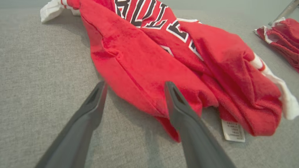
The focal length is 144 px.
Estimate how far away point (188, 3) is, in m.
0.699
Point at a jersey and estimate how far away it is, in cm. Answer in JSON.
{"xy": [154, 53], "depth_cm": 15.1}
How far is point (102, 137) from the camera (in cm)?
11.9
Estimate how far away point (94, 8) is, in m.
0.162
